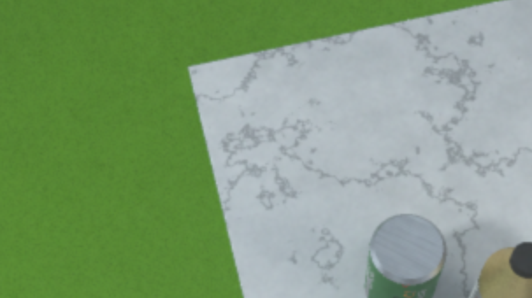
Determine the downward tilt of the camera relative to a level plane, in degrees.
59
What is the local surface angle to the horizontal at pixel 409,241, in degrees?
0
